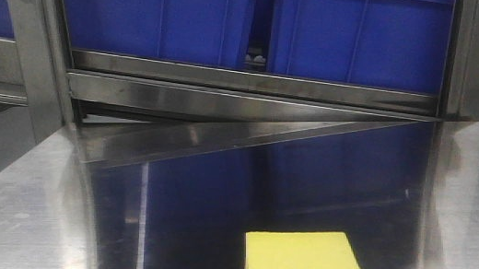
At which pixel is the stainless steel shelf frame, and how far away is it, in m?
(116, 110), 0.769 m
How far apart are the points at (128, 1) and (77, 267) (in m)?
0.524
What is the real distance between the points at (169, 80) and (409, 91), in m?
0.391
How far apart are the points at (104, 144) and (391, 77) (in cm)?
47.5
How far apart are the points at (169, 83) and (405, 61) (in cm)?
38.0
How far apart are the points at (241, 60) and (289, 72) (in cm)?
8.4
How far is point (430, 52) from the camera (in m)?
0.718
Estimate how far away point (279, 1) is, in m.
0.714
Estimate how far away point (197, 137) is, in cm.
71.1
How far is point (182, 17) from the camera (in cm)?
72.2
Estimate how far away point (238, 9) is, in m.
0.707
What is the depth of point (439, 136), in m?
0.700
